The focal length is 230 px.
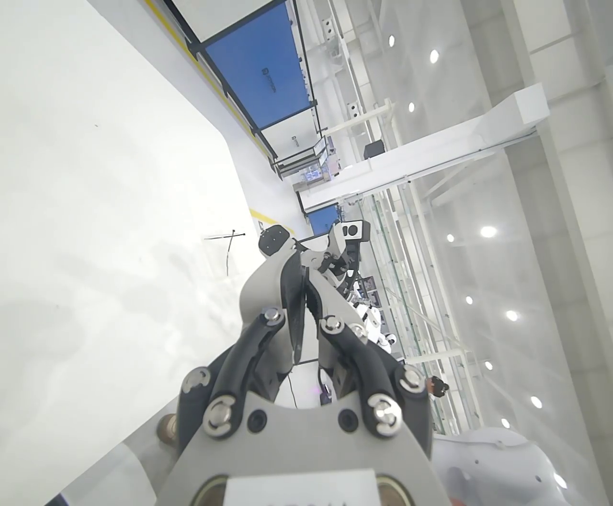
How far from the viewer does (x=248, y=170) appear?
7.630 ft

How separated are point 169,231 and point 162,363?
0.195 meters

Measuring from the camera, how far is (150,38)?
4.291 feet

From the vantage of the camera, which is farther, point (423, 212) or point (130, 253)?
point (423, 212)

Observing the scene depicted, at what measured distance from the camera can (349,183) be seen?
12.741 feet

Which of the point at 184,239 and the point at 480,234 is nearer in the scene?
the point at 184,239

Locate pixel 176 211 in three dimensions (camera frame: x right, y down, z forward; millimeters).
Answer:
(-217, -98, 369)

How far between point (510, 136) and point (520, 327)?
282.6cm

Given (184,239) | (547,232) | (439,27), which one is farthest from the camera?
(439,27)

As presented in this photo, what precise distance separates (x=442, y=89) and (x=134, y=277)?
15.697ft

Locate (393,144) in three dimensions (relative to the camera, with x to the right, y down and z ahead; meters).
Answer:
(1.985, -2.703, 4.716)

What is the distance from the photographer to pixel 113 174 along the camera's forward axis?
276 millimetres

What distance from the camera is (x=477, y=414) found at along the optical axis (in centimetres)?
453.5

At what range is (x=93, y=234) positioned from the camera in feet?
0.762

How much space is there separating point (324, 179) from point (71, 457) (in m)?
4.449

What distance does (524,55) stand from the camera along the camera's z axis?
2.159 meters

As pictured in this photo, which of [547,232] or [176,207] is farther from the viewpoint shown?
[547,232]

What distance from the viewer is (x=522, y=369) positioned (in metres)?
3.480

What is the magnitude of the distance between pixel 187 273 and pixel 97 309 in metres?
0.136

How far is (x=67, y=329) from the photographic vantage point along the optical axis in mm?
188

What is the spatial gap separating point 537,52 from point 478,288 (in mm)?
3334

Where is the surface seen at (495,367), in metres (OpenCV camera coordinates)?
(3.678, 1.886, 4.044)

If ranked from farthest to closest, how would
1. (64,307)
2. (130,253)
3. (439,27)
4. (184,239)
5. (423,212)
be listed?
1. (423,212)
2. (439,27)
3. (184,239)
4. (130,253)
5. (64,307)
